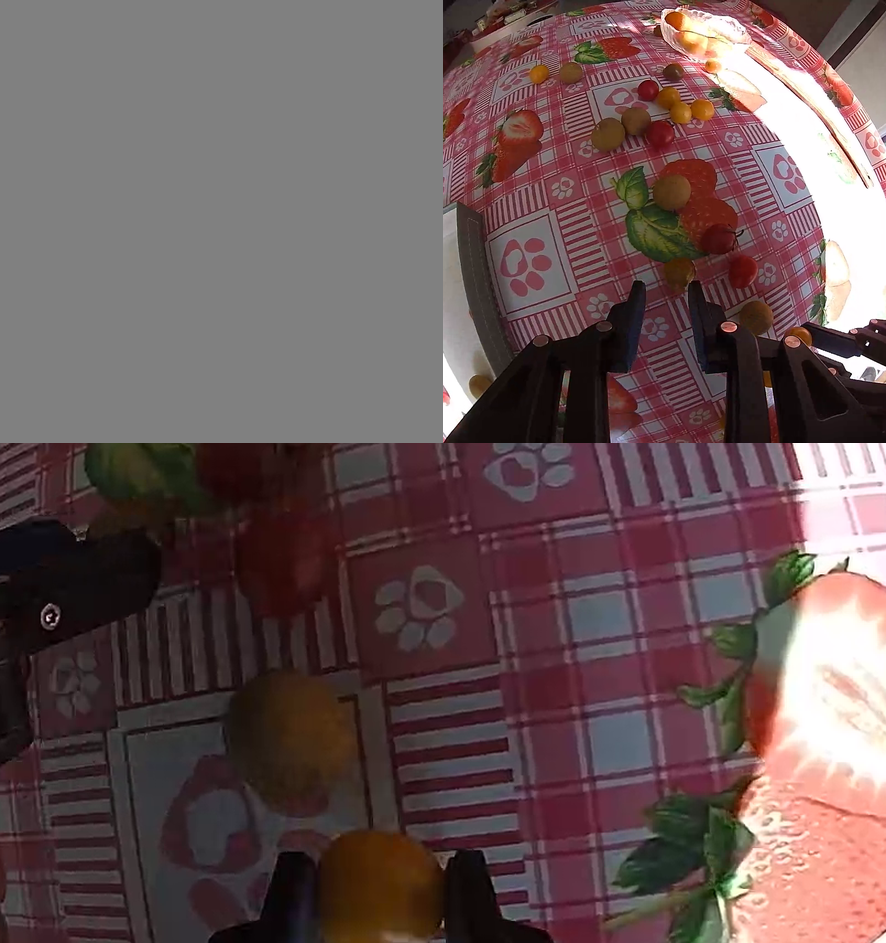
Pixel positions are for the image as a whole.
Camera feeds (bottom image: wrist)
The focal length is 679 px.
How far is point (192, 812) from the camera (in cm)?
15.8
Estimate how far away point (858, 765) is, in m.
0.112
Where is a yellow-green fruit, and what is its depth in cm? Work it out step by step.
Position in the image: (288, 736)
Edges: (242, 687), (338, 785)
Apparent span = sqrt((338 - 242)**2 + (785 - 687)**2) = 137 px
Real span ~ 2.7 cm
Depth = focal length * real span / apparent span = 679 * 2.7 / 137 = 13.4 cm
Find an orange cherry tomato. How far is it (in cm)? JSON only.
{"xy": [380, 893], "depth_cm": 11.0}
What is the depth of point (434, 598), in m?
0.142
